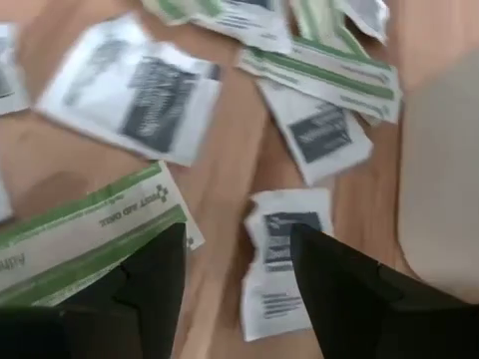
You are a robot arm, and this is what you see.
Input: Should the gripper translate right or left in the image frame to increase separation from the green strip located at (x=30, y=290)?
Output: right
Input: in this photo, which way does the green strip have to slide to end up at the white sachet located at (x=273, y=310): right or left?
Output: right
Input: Should the gripper go up or down in the frame to retreat from the white sachet?
Output: up
